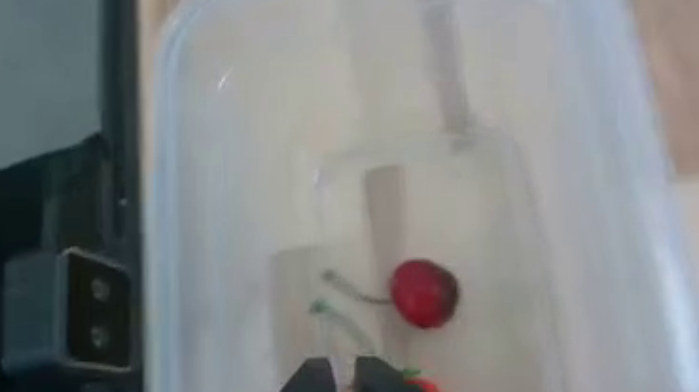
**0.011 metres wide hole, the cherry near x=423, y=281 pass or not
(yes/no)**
No

